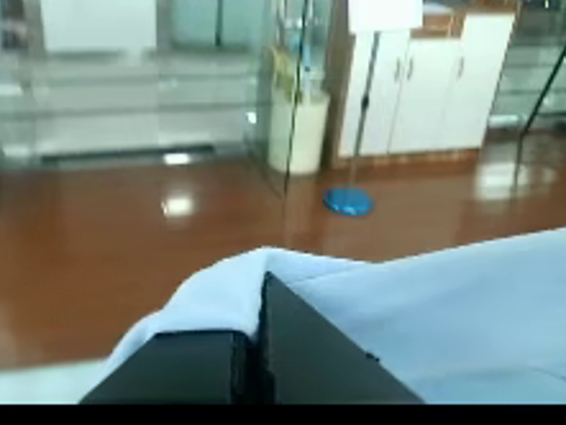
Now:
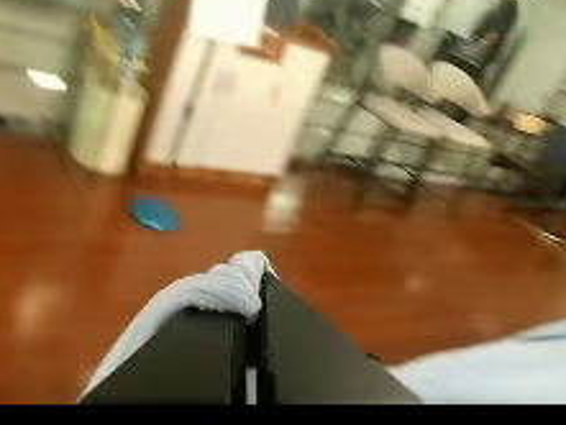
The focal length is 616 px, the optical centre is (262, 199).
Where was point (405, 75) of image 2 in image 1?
out of view
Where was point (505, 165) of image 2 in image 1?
out of view
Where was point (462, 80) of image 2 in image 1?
out of view
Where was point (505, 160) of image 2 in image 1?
out of view
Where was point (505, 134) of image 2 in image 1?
out of view
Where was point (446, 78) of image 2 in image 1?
out of view
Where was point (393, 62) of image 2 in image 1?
out of view
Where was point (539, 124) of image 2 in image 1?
out of view
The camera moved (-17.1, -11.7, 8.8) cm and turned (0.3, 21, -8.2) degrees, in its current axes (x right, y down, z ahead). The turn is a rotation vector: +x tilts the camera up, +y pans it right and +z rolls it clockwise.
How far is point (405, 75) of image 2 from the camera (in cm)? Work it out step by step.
In image 1: out of view, so can't triangulate
Estimated depth ≈ 341.3 cm
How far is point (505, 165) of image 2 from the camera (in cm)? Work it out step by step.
In image 1: out of view, so can't triangulate
Estimated depth ≈ 414.7 cm
